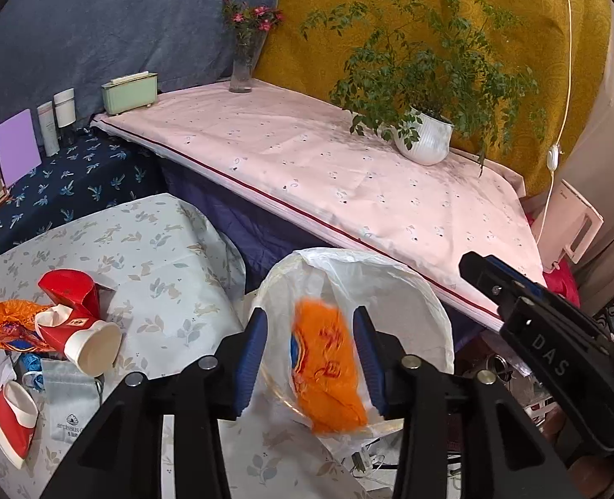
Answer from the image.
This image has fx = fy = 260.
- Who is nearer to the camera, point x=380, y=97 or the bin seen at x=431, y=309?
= bin seen at x=431, y=309
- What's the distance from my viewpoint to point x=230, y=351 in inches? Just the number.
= 3.5
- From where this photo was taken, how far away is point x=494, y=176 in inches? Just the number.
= 27.1
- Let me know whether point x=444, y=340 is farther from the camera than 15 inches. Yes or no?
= no
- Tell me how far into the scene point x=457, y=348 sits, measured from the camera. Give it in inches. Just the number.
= 21.0
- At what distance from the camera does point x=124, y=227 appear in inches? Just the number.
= 12.9
